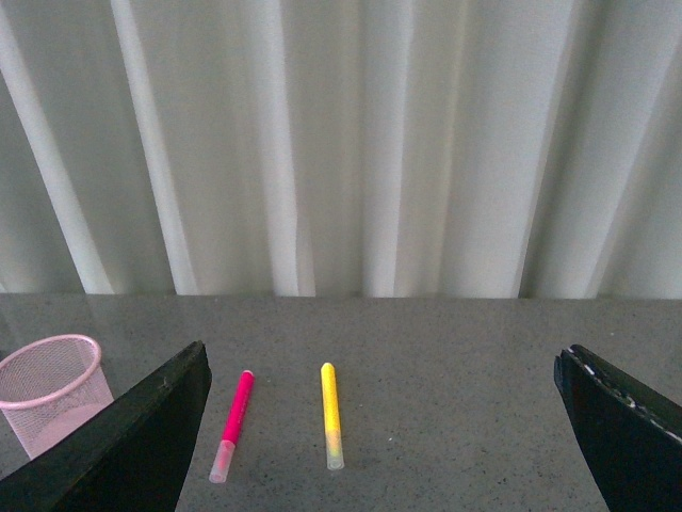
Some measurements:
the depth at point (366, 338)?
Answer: 22.2 inches or so.
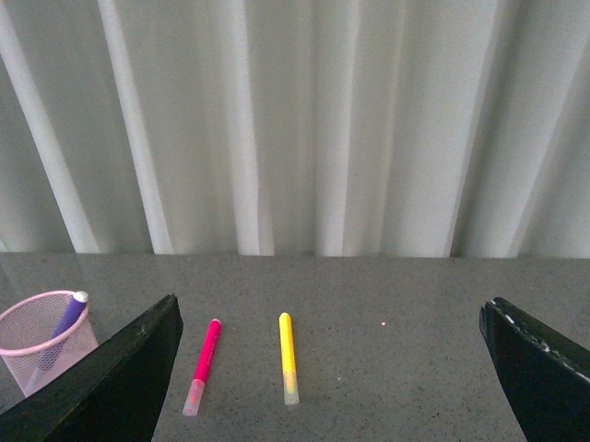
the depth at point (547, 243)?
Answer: 26.1 inches or so.
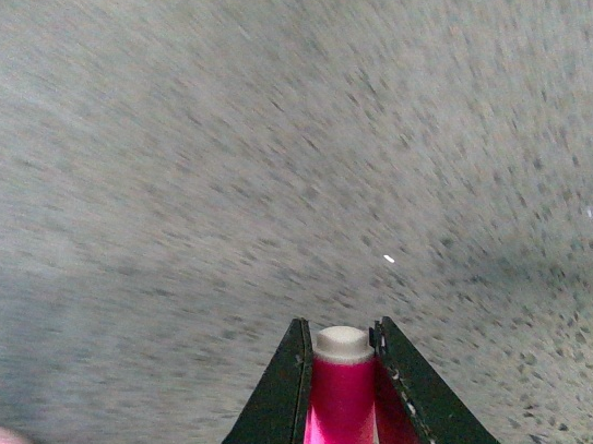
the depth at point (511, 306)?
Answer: 5.3 inches or so.
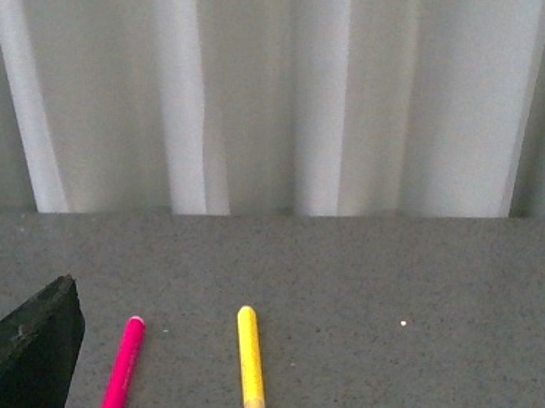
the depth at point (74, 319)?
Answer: 3.9 inches or so.
